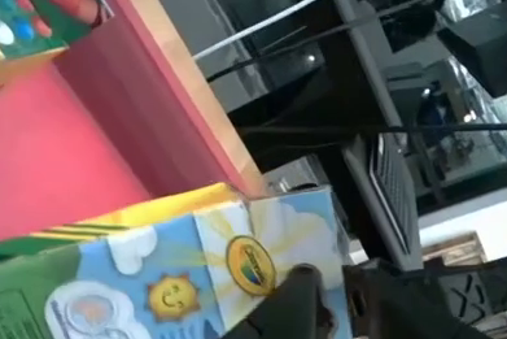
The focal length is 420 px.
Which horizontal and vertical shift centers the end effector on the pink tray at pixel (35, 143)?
Left by 15.3 cm and up by 1.3 cm
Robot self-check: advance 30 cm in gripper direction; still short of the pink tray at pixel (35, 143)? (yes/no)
No
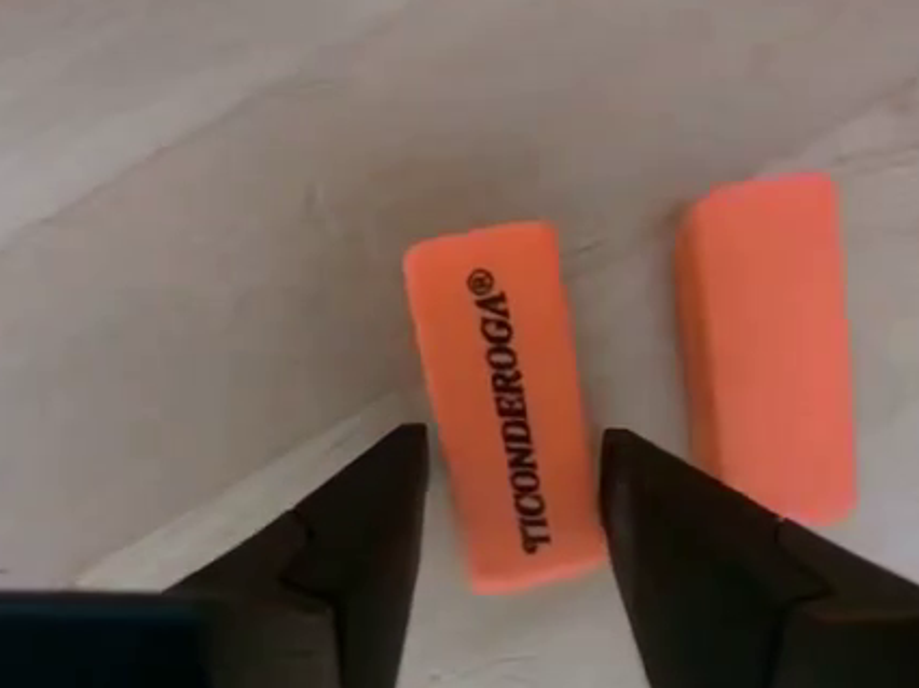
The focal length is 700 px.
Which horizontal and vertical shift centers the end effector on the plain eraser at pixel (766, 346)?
Right by 3.8 cm and up by 1.9 cm
